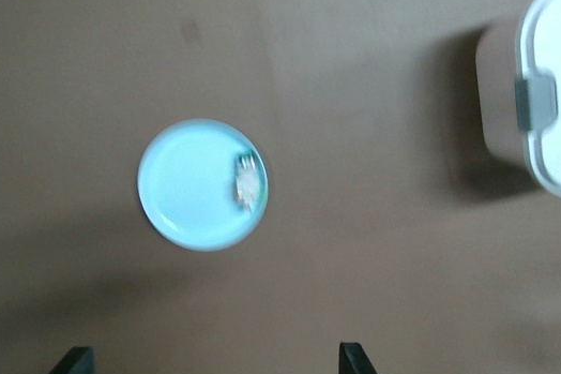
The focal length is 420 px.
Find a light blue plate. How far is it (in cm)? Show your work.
Position in the image: (185, 176)
Edge pixels: (202, 120), (202, 250)
Span in the image = 250 - 120 = 130 px
True span ~ 19.0 cm
Distance = focal length * true span / span in the image = 420 * 19.0 / 130 = 61.4 cm
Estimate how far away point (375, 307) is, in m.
0.661
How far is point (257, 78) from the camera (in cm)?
58.2
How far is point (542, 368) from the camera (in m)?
0.690
